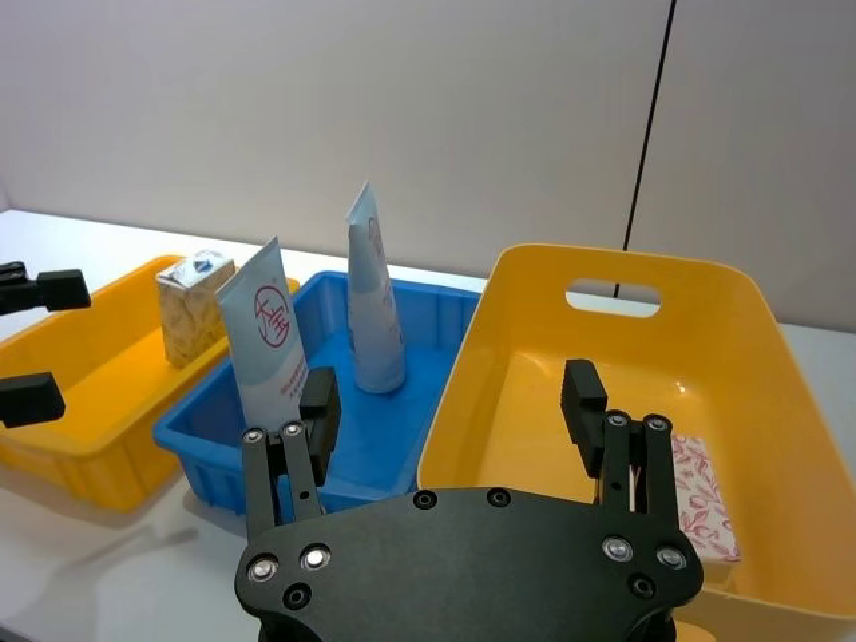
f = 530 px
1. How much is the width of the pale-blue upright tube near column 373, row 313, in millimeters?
34 millimeters
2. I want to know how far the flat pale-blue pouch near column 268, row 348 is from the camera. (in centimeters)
30.7 centimeters
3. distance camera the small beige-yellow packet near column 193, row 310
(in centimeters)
42.4 centimeters
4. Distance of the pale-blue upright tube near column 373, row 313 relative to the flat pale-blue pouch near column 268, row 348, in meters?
0.105 meters
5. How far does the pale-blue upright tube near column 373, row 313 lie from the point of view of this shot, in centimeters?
39.6 centimeters
